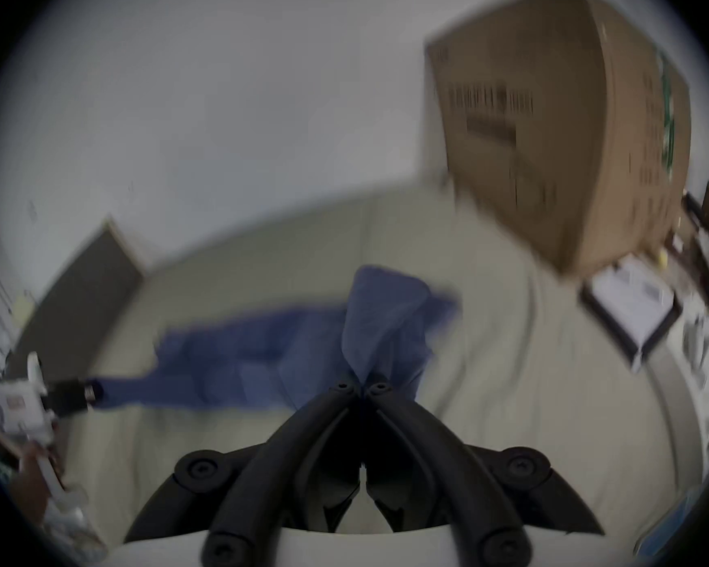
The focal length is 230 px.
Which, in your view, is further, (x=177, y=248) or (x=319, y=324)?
(x=177, y=248)

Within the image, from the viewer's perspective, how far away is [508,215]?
0.410m

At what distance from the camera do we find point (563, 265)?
0.920 feet

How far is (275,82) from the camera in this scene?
502 mm

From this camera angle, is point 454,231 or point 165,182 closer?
point 454,231

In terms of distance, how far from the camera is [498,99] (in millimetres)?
304

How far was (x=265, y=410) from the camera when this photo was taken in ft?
0.813

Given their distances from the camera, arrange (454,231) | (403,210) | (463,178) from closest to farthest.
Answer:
(454,231)
(403,210)
(463,178)

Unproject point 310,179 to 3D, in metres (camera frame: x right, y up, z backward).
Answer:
(-0.156, 0.367, -0.752)

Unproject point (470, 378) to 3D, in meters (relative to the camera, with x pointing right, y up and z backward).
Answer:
(0.126, -0.105, -0.220)

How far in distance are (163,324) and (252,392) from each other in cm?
38.8

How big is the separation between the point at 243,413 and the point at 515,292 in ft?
1.337

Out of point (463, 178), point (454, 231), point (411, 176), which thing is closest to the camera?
point (454, 231)

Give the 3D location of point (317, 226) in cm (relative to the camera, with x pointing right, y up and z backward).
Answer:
(-9.1, 14.0, -54.9)

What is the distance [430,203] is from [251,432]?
55.7 cm

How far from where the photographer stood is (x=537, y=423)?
159 mm

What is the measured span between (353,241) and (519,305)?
32.3cm

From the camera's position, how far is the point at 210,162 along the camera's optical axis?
65.4cm

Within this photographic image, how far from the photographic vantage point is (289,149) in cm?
66.8

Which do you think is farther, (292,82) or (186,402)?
(292,82)

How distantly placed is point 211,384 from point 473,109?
2.537ft

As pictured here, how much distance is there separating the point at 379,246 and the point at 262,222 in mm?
446

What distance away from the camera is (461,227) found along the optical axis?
41.3 centimetres
